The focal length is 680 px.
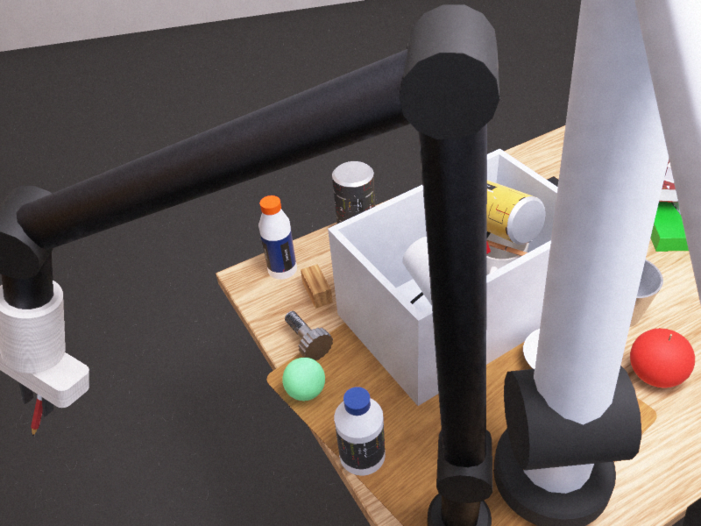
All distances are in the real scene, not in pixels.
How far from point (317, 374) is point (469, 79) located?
59.3 centimetres

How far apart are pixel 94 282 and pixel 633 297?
180.3 centimetres

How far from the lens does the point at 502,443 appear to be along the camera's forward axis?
813mm

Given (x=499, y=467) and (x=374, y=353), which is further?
(x=374, y=353)

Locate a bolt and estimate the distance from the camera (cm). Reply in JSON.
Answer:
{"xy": [311, 339], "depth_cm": 93.4}

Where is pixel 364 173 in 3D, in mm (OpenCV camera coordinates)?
(21, -141, 1075)

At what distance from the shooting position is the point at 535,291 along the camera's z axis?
898 millimetres

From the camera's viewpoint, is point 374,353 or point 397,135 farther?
point 397,135

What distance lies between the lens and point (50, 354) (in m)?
0.635

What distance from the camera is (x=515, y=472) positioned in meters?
0.785

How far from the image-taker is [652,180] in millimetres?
512

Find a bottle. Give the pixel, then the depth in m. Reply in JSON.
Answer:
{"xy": [277, 239], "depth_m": 1.031}

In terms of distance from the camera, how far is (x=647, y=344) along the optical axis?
87.0 cm

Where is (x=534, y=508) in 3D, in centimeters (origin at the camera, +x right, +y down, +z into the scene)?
(20.4, 27.1, 75.4)

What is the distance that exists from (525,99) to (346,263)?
6.556ft

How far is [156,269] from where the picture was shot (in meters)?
2.100

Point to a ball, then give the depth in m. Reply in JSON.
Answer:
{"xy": [303, 379], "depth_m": 0.880}

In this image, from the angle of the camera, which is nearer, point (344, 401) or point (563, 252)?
point (563, 252)

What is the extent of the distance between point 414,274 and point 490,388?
0.189 metres

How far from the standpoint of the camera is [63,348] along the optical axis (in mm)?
655
